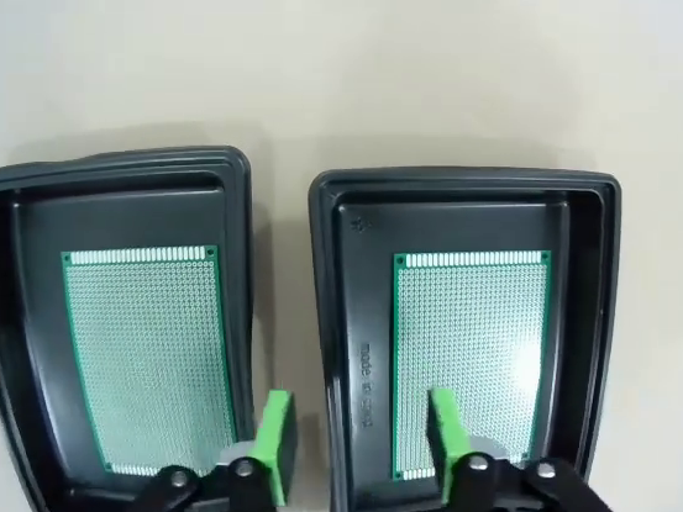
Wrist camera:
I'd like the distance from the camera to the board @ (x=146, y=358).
192 millimeters

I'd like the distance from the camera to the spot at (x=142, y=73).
175 millimeters

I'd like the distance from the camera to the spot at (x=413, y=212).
188 millimeters

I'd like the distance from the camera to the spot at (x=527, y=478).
91 millimeters

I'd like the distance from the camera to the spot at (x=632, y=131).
197 millimeters

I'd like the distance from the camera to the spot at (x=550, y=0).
184 millimeters

